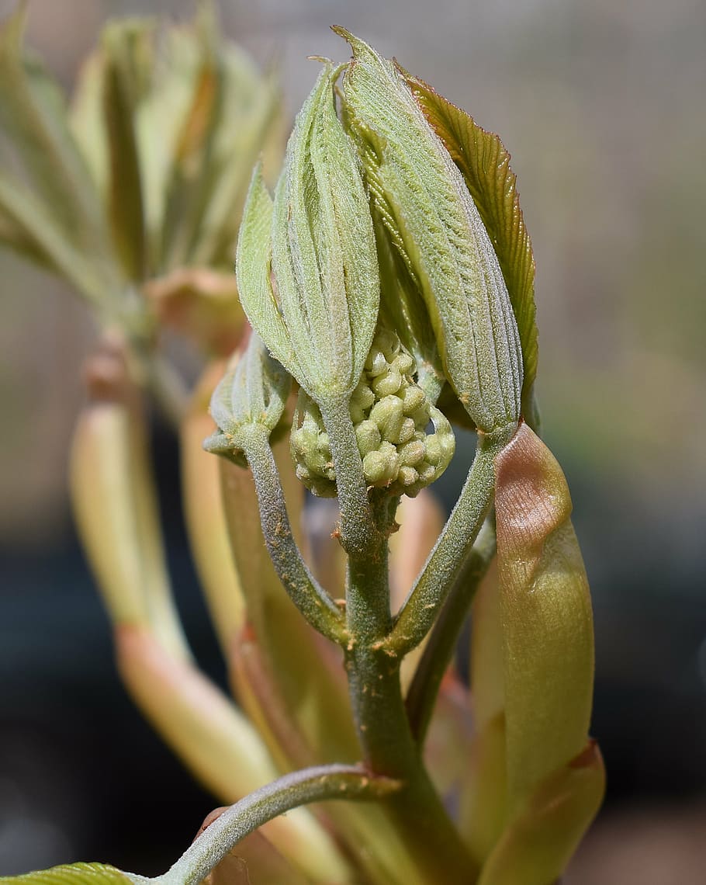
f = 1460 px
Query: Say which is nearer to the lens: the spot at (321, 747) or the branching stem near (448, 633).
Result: The branching stem near (448, 633) is closer.
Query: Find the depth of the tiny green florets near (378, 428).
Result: That's 12.1 centimeters.
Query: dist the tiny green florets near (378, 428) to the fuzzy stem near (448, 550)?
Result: Approximately 1.2 centimeters.
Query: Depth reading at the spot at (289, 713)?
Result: Depth: 15.9 centimeters.
